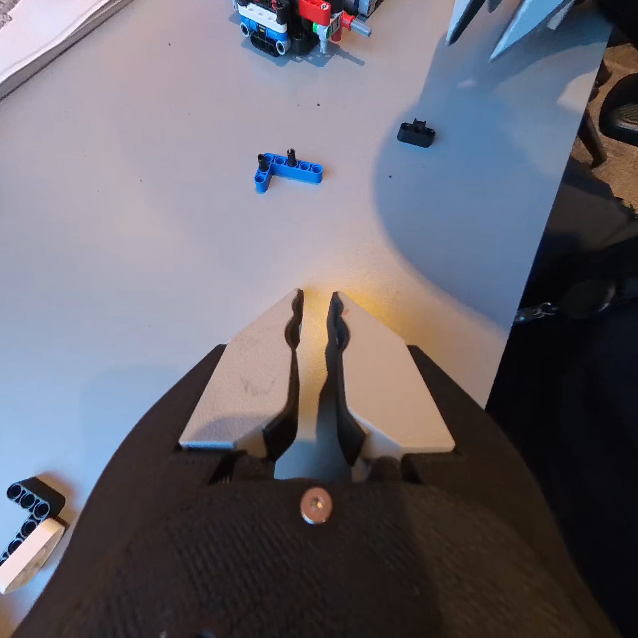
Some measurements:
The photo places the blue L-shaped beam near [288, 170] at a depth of 16.9 cm.
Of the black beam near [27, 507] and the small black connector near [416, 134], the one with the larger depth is the small black connector.
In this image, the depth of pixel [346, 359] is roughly 9.0 cm.
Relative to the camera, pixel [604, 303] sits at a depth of 17.0 cm.
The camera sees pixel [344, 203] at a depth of 17.0 cm.
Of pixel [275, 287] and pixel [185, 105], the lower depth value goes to pixel [275, 287].
